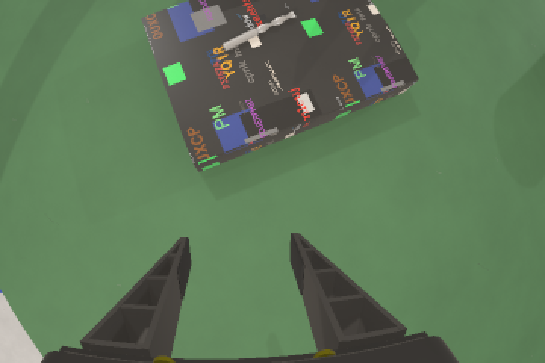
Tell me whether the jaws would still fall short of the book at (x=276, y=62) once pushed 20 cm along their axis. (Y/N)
N
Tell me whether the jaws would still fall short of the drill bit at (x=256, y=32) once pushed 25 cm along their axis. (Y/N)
N
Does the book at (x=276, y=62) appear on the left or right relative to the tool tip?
right
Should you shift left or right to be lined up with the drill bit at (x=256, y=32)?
right
